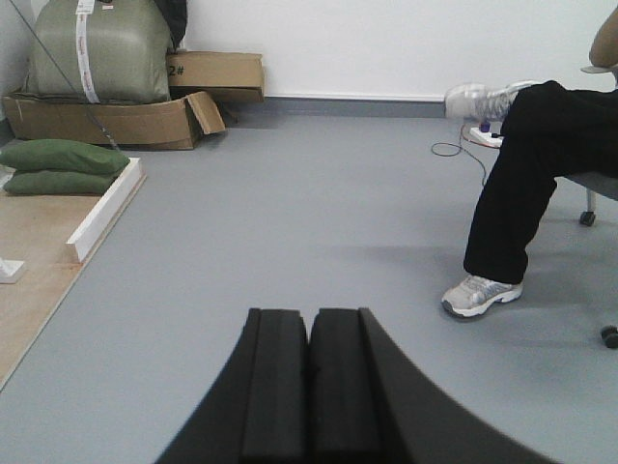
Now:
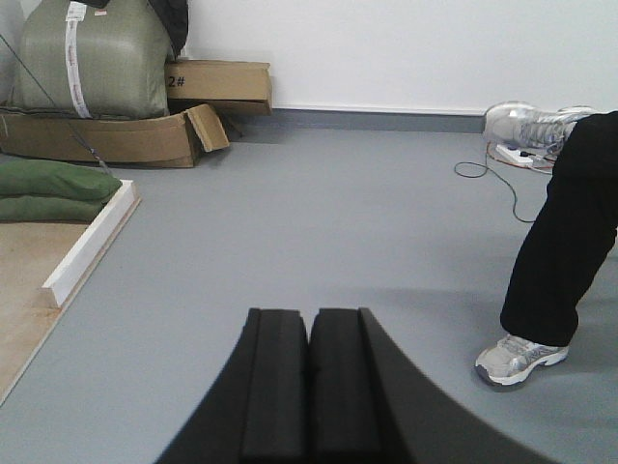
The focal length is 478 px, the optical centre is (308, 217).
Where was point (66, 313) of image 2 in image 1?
[86, 268]
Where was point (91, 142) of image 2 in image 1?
[100, 124]
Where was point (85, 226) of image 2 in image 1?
[98, 197]
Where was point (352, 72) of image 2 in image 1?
[339, 63]
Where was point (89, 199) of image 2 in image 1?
[101, 173]
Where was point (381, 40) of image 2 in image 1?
[365, 32]
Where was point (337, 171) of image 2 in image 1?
[325, 152]
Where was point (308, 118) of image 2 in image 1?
[298, 106]
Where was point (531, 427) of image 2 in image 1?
[487, 347]
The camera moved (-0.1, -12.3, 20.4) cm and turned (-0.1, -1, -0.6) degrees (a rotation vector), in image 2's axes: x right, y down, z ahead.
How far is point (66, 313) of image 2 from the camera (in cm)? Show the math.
Match in image 1: (86, 268)
Lens distortion: small
Corrected for the turn = (86, 268) rotated by (0.1, 1, 0.6) degrees = (96, 264)
Disparity in y = 264 − 313 = -49 px
Pixels from centre = 264 − 217 = 47 px
Depth = (focal length × move down − pixels from centre × move ahead) / disparity = (478 × (-12.3) − 47 × 20.4) / (-49) = (-5879.4 − 958.8) / (-49) = -6838.2 / (-49) = 139.6 cm
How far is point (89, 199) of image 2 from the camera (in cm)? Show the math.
Match in image 1: (101, 173)
Lens distortion: small
Corrected for the turn = (101, 173) rotated by (0.1, 1, 0.6) degrees = (111, 170)
Disparity in y = 170 − 199 = -29 px
Pixels from centre = 170 − 217 = -47 px
Depth = (focal length × move down − pixels from centre × move ahead) / disparity = (478 × (-12.3) − (-47) × 20.4) / (-29) = (-5879.4 − (-958.8)) / (-29) = -4920.6 / (-29) = 169.7 cm
